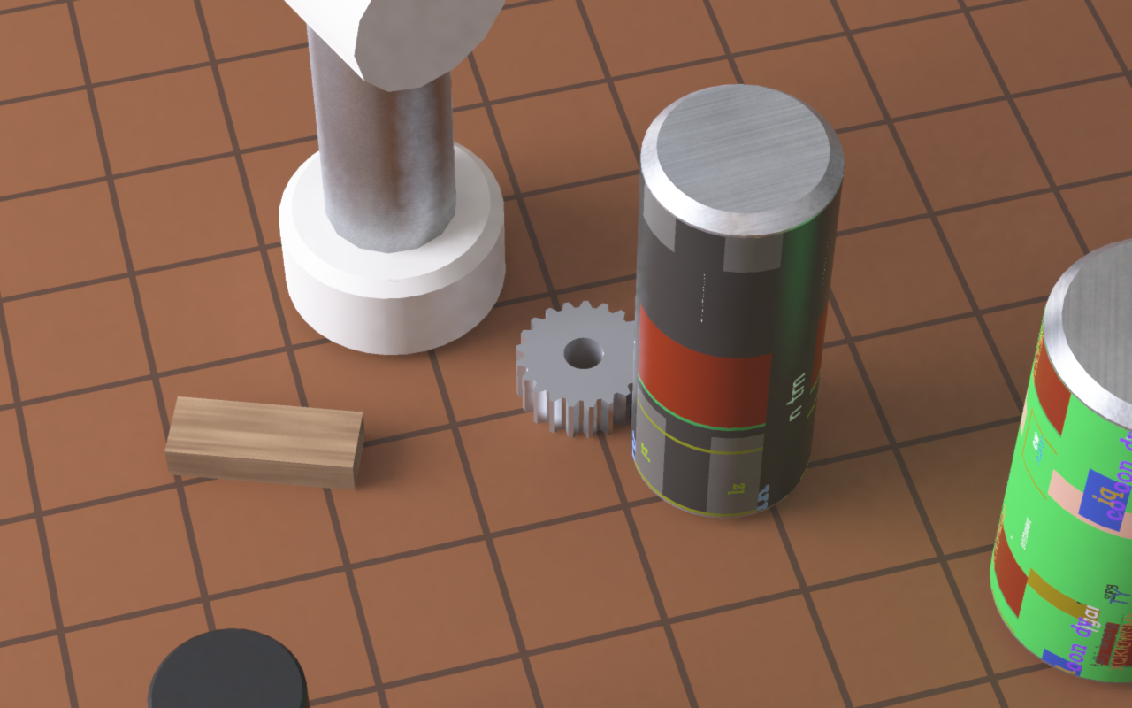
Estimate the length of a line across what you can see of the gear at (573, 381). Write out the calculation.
True size ≈ 4.0 cm
Edge pixels: (572, 437), (576, 308)
Apparent size = √((576 − 572)² + (437 − 308)²) = 129 px
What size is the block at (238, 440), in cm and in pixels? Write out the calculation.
True size ≈ 5.7 cm
Edge pixels: (168, 435), (361, 451)
Apparent size = √((361 − 168)² + (451 − 435)²) = 194 px
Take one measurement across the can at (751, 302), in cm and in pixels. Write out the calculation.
True size ≈ 5.2 cm
Edge pixels: (636, 293), (827, 308)
Apparent size = √((827 − 636)² + (308 − 293)²) = 192 px
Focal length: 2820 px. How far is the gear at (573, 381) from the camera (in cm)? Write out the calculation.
Depth = focal length × true size / apparent size = 2820 × 4.0 / 129 = 87.4 cm
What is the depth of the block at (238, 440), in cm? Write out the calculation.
Depth = focal length × true size / apparent size = 2820 × 5.7 / 194 = 82.9 cm
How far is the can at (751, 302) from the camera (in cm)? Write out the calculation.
Depth = focal length × true size / apparent size = 2820 × 5.2 / 192 = 76.4 cm
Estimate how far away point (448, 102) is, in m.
0.81
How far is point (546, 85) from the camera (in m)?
0.93
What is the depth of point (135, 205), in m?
0.90
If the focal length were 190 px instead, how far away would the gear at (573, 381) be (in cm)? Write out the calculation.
Depth = focal length × true size / apparent size = 190 × 4.0 / 129 = 5.9 cm
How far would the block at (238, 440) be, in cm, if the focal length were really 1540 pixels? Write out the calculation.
Depth = focal length × true size / apparent size = 1540 × 5.7 / 194 = 45.2 cm
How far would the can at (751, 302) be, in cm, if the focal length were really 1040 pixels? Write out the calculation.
Depth = focal length × true size / apparent size = 1040 × 5.2 / 192 = 28.2 cm
